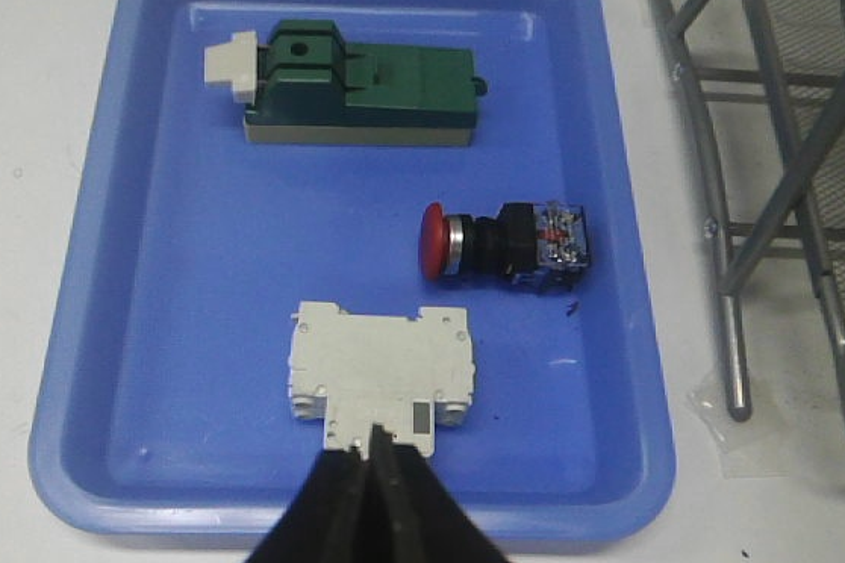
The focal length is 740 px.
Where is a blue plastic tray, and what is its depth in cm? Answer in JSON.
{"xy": [185, 497], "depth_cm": 30.1}
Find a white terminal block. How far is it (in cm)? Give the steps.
Position in the image: (380, 382)
Opposite edges: (289, 376), (475, 384)
Size in pixels = sqrt((475 - 289)**2 + (384 - 376)**2) = 186 px
Real size ~ 7.7 cm
Depth = focal length * real size / size in pixels = 740 * 7.7 / 186 = 30.6 cm
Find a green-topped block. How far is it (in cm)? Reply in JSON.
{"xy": [358, 90], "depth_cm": 37.7}
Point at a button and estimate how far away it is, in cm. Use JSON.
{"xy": [505, 245], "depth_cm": 34.6}
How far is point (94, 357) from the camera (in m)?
0.33
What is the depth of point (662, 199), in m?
0.40
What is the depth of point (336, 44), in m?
0.38
